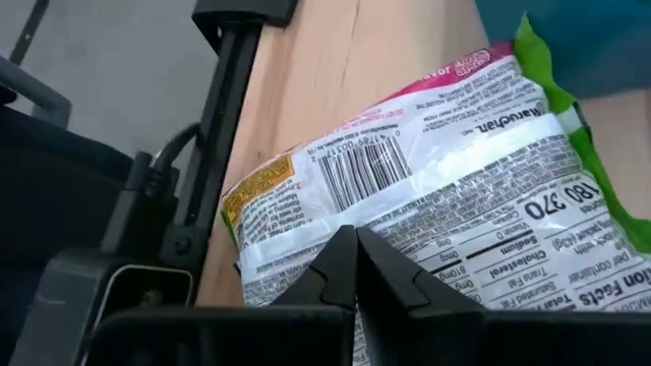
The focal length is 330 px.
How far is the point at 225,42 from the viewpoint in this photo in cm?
17.5

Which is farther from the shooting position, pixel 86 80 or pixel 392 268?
pixel 86 80

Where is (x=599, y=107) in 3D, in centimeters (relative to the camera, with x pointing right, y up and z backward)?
(11.6, 3.3, -13.8)

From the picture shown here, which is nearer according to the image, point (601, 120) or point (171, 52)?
point (601, 120)

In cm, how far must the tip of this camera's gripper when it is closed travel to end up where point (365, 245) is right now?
2.0

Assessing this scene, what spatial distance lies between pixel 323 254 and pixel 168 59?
4.536 ft

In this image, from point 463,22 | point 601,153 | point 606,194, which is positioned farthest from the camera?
point 463,22

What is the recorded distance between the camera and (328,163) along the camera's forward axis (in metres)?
0.114

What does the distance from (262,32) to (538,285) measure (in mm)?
165

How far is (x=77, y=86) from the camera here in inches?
49.89

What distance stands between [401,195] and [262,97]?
9.2 cm

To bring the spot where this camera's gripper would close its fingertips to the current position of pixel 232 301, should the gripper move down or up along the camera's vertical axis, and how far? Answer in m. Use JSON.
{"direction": "down", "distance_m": 0.031}

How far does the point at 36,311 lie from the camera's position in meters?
0.095

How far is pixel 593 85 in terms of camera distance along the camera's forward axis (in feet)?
0.443

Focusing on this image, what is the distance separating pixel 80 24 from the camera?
135.1 cm

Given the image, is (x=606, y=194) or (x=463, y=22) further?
(x=463, y=22)

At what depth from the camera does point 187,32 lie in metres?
1.252

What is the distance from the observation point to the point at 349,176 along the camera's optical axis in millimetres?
112

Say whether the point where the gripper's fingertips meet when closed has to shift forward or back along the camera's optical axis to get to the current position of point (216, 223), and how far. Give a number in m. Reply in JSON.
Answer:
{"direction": "forward", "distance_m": 0.040}

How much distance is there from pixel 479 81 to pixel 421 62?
50 millimetres

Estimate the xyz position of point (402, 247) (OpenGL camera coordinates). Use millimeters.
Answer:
(24, -20, -104)

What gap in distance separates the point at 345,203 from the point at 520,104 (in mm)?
66

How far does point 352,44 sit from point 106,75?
4.707 feet

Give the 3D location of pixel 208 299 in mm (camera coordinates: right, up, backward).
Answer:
(-51, -49, -141)

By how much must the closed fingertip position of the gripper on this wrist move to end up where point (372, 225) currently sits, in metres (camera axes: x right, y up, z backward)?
(0.005, 0.005, 0.002)

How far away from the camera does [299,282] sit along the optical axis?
2.64 inches

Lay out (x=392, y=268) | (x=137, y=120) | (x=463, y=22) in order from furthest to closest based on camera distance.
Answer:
(x=137, y=120), (x=463, y=22), (x=392, y=268)
